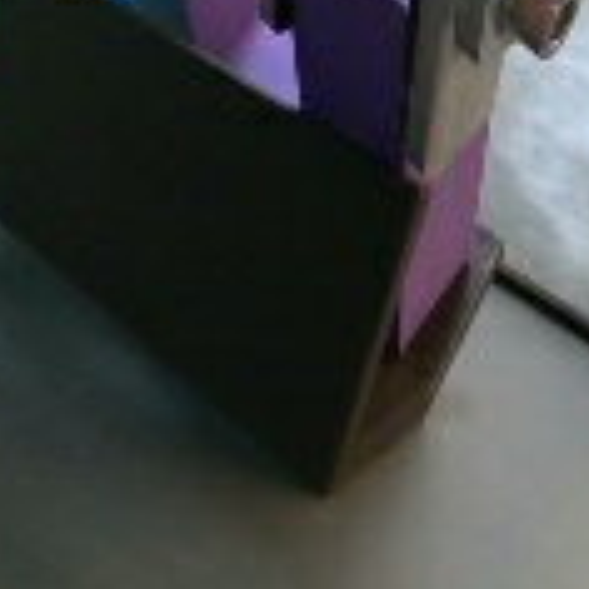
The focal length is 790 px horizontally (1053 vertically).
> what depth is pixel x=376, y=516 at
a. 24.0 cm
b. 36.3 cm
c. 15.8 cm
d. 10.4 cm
c
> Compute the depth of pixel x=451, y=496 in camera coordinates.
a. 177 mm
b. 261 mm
a
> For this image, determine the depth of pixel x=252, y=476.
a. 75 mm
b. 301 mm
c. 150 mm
c
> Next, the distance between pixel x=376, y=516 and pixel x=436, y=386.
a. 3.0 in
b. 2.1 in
b
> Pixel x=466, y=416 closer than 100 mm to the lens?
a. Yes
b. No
b
